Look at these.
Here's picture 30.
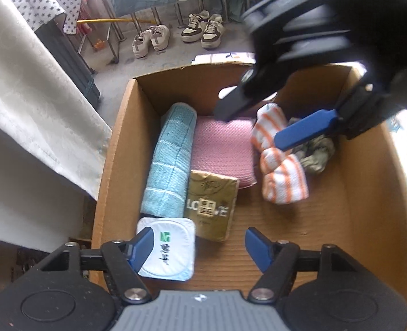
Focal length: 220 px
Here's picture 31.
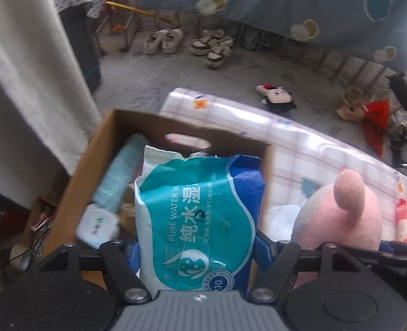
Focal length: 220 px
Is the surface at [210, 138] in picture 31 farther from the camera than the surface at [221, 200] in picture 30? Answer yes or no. Yes.
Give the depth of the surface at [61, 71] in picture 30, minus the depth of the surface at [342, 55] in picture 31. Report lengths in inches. -23.5
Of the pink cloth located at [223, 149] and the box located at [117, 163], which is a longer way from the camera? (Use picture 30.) pink cloth
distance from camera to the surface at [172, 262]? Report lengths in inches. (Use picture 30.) 7.5
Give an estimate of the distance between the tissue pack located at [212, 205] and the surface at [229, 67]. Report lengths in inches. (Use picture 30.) 6.3
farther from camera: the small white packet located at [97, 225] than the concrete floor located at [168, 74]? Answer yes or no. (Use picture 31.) No.
